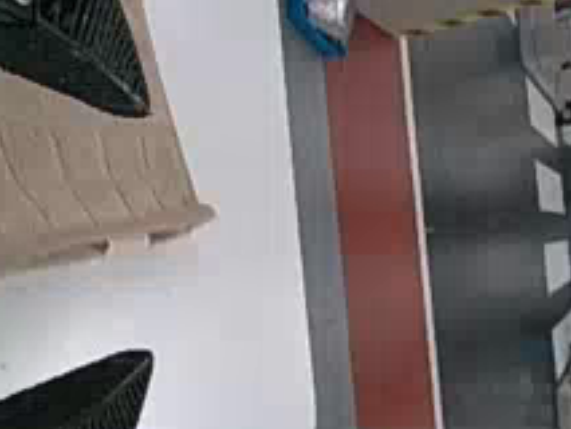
camera-nearest of the spot at pixel (167, 328) and the spot at pixel (9, 323):
The spot at pixel (9, 323).
camera-nearest of the spot at pixel (328, 63) and the spot at pixel (491, 320):
The spot at pixel (328, 63).
camera-nearest of the spot at pixel (274, 307) and the spot at pixel (513, 317):
The spot at pixel (274, 307).
the spot at pixel (221, 349) range from camera:
16.4 inches.
dist the spot at pixel (221, 349) to the spot at pixel (9, 323):
6.0 inches.
the spot at pixel (491, 320) distance from the spot at pixel (167, 328):
158.9 inches.
the spot at pixel (274, 307) to the spot at pixel (328, 63) dist:
81.2 inches.
